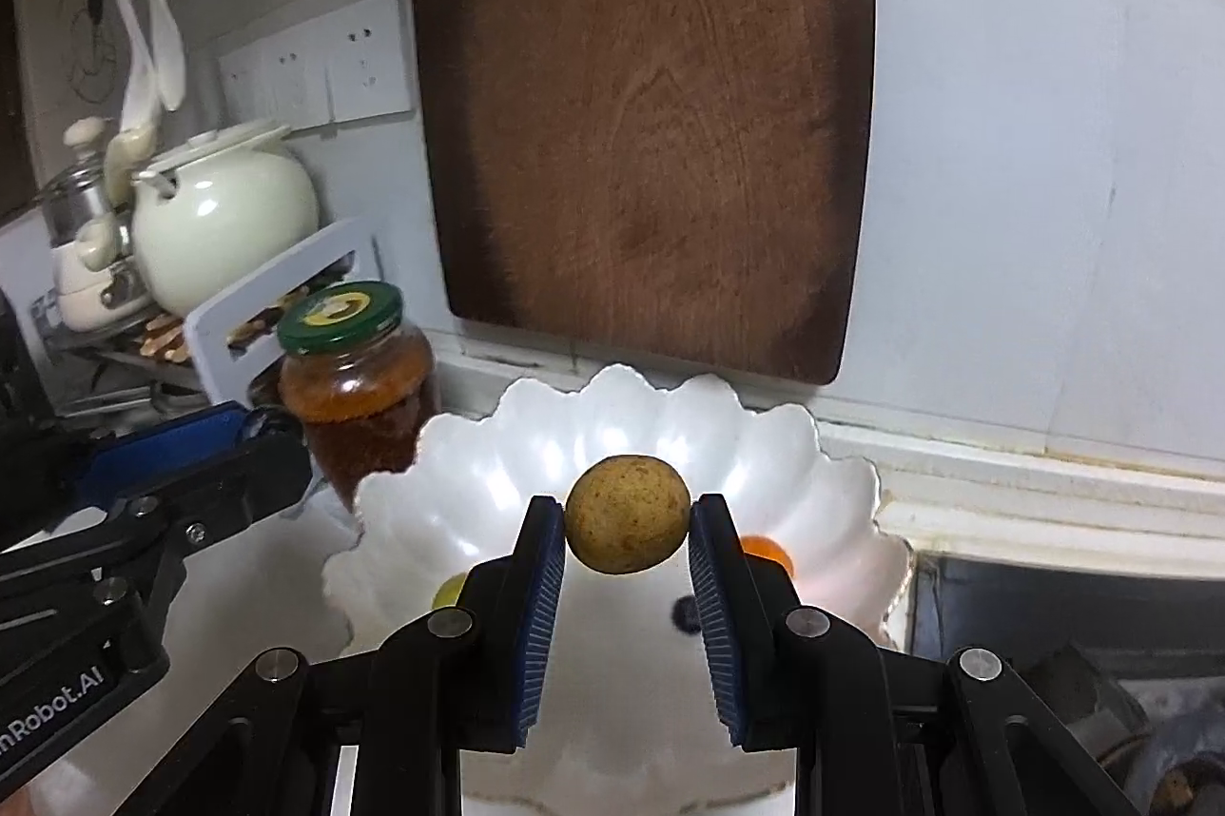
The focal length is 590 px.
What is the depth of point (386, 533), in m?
0.294
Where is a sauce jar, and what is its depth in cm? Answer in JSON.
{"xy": [356, 375], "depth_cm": 31.0}
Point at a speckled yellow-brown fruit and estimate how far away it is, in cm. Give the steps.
Location: (630, 504)
Endpoints: (566, 514), (688, 514)
Apparent span = 688 - 566 = 122 px
Actual span ~ 2.5 cm
Distance = focal length * actual span / apparent span = 590 * 2.5 / 122 = 12.1 cm
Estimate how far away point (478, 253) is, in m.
0.373
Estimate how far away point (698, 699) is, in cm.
24.6
